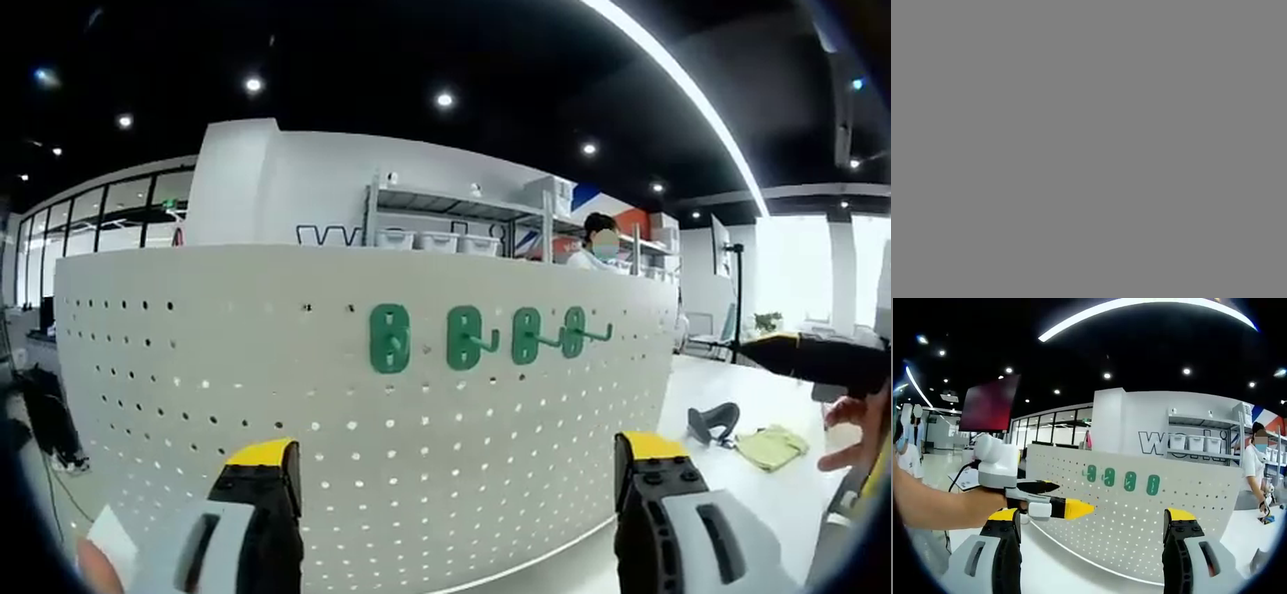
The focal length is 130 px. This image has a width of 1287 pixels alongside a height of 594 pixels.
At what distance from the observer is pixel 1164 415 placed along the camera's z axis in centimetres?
233.0

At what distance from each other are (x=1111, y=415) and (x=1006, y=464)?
8.910 feet

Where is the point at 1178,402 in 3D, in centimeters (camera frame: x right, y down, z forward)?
(182.3, -100.9, 215.2)

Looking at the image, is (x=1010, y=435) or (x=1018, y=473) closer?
(x=1018, y=473)

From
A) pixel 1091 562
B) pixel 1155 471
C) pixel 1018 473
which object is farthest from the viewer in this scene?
pixel 1018 473

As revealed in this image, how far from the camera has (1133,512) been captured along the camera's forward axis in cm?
26.3

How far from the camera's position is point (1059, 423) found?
464.6 cm

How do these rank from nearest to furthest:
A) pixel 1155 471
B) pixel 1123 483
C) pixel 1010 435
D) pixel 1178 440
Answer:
pixel 1155 471
pixel 1123 483
pixel 1178 440
pixel 1010 435

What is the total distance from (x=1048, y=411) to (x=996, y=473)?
18.384ft

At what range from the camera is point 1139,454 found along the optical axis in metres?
2.597

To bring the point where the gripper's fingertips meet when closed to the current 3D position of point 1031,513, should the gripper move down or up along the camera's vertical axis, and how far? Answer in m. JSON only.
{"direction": "down", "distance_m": 0.036}

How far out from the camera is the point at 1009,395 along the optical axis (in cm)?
57.8

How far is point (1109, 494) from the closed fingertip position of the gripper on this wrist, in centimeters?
18.2

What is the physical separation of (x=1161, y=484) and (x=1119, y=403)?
264.9 cm

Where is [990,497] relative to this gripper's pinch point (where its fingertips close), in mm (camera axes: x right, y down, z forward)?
(-151, 9, 3)

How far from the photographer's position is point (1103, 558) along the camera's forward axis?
294mm

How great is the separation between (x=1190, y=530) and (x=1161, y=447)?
264.9cm

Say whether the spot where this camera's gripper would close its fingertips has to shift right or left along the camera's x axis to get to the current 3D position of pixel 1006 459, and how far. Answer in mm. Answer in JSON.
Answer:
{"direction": "left", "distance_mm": 130}

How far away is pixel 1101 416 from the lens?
2.827 m

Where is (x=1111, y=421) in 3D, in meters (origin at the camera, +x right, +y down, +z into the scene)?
(0.421, -0.614, 2.694)

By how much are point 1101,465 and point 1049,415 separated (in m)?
5.202

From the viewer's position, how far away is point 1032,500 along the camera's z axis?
0.546ft

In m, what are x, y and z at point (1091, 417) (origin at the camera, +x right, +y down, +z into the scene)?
(-0.032, -0.997, 3.894)

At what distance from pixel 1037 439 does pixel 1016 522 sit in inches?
224.90

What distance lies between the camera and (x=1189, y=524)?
6.6 cm

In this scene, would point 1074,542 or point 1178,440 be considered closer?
point 1074,542

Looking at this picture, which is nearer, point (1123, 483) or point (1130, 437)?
point (1123, 483)
